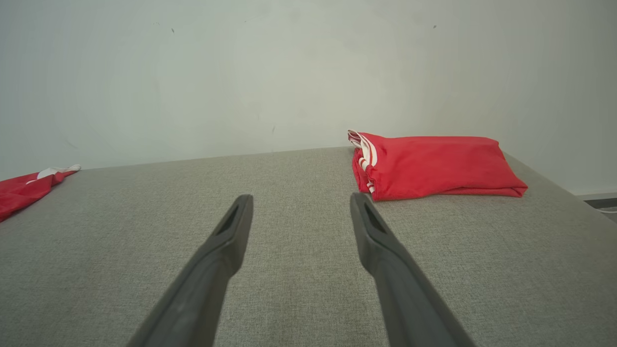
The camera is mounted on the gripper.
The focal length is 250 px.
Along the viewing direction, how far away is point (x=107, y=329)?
19.0 cm
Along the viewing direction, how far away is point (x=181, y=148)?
63.2 cm
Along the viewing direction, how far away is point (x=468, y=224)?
25.5 cm
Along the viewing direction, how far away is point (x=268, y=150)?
63.6 cm
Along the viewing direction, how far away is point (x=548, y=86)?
54.5 cm
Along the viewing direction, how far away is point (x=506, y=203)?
28.2 cm
